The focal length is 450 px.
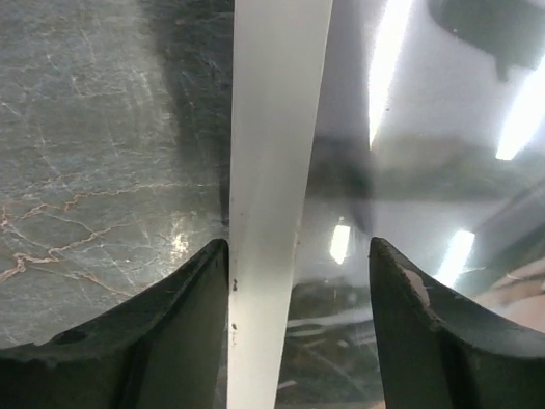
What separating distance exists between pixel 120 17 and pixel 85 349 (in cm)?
8.2

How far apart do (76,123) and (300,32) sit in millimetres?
69

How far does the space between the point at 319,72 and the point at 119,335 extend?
8.0cm

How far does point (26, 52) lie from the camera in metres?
0.118

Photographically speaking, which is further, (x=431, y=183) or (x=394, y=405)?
(x=431, y=183)

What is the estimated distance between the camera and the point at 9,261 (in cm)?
16.5

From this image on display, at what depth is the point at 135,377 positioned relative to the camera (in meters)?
0.065

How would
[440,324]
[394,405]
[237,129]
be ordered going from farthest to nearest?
[237,129], [394,405], [440,324]

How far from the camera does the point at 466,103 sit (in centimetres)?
12.5

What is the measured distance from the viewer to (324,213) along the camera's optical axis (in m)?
0.153

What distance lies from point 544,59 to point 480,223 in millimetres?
61

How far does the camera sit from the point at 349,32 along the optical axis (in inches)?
4.47

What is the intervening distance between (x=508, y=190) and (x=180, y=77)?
11.2 centimetres

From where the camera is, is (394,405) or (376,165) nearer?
(394,405)

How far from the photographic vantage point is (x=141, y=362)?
67 mm

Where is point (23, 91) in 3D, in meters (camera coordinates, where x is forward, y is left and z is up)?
(0.125, 0.067, 0.031)

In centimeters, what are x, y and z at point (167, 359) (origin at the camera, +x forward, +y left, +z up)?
(7.9, 1.8, -2.7)

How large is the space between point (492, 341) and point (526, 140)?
0.297ft

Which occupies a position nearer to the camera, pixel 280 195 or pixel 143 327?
pixel 143 327

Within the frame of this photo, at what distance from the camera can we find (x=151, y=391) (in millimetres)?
71

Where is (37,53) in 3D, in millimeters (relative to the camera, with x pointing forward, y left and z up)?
(118, 60, 39)

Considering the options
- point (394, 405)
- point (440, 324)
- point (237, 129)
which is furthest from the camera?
point (237, 129)

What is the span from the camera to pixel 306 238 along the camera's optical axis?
16.0 centimetres
